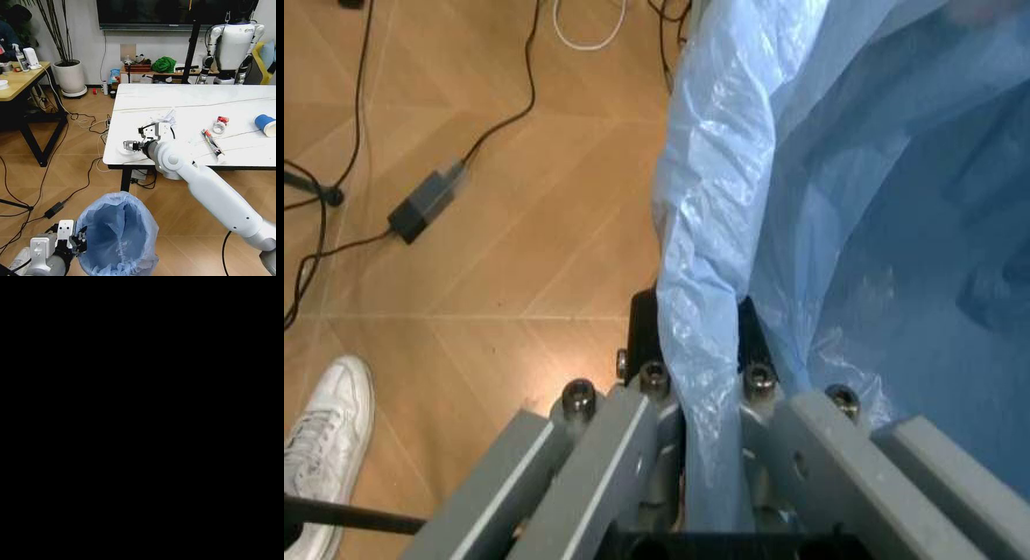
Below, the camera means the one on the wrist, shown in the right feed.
What distance is the point at x=392, y=104 from the camera at? 0.879 m
Camera distance of the point at x=583, y=359? 0.774 m
how far apart the point at x=392, y=104 and the point at x=318, y=396 0.520 m
